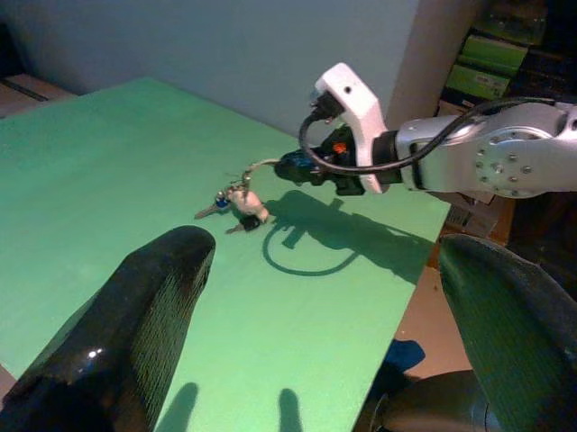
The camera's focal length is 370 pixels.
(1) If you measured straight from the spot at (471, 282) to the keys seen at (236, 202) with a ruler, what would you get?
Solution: 343 millimeters
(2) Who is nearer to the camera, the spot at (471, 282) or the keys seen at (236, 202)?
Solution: the spot at (471, 282)
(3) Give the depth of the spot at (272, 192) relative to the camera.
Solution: 466 millimeters
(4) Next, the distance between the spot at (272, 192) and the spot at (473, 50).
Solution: 664 millimeters
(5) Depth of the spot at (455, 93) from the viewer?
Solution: 873 millimeters
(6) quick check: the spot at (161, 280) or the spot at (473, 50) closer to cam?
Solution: the spot at (161, 280)
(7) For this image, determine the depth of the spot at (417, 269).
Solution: 402 millimeters
